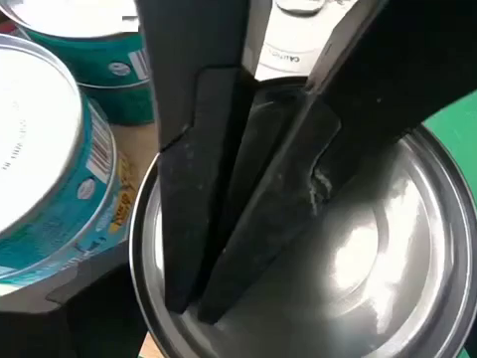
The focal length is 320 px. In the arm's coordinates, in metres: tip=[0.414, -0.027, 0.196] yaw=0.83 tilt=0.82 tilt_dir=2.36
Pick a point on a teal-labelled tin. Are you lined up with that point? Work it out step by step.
Teal-labelled tin: at (124, 102)
Where the gripper would land if lowered straight down: (297, 238)
Gap right in the image ≈ -0.079 m
Gap up in the image ≈ 0.071 m
Image right, in the arm's axes = (cos(yaw), sin(yaw)) = (cos(0.83), sin(0.83)) = (0.675, 0.738)
Image up, in the arm's axes = (-sin(yaw), cos(yaw)) = (-0.738, 0.675)
Move = gap right × image right + gap up × image up = -0.079 × (0.675, 0.738) + 0.071 × (-0.738, 0.675) = (-0.106, -0.010) m
New position = tip + move = (0.414, -0.027) + (-0.106, -0.010) = (0.308, -0.037) m
Distance to move = √((-0.106)² + (-0.010)²) = 0.106 m
Lined up (within 0.02 m)? 0.106 ≥ 0.02, so no
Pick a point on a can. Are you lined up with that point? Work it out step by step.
Can: at (41, 190)
Where the gripper would land if lowered straight down: (297, 238)
Gap right in the image ≈ -0.080 m
Gap up in the image ≈ 0.009 m
Image right, in the arm's axes = (cos(yaw), sin(yaw)) = (cos(0.83), sin(0.83)) = (0.675, 0.738)
Image up, in the arm's axes = (-sin(yaw), cos(yaw)) = (-0.738, 0.675)
Move = gap right × image right + gap up × image up = -0.080 × (0.675, 0.738) + 0.009 × (-0.738, 0.675) = (-0.061, -0.053) m
New position = tip + move = (0.414, -0.027) + (-0.061, -0.053) = (0.353, -0.080) m
Distance to move = √((-0.061)² + (-0.053)²) = 0.081 m
Lined up (within 0.02 m)? 0.081 ≥ 0.02, so no
